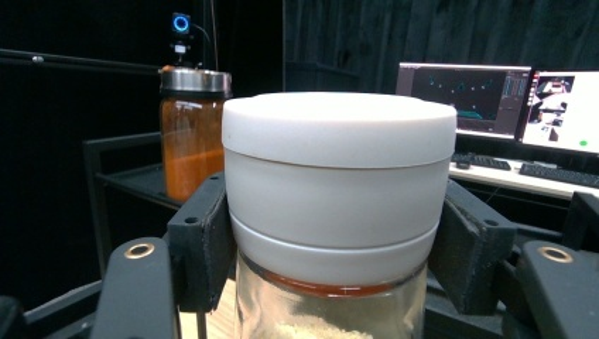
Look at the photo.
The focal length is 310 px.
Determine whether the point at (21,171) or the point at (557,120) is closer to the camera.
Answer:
the point at (21,171)
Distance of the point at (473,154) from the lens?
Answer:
about 181 centimeters
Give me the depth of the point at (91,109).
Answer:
about 106 centimeters
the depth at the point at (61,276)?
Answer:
about 109 centimeters
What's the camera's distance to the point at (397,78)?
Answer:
about 213 centimeters
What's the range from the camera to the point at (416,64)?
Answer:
about 187 centimeters
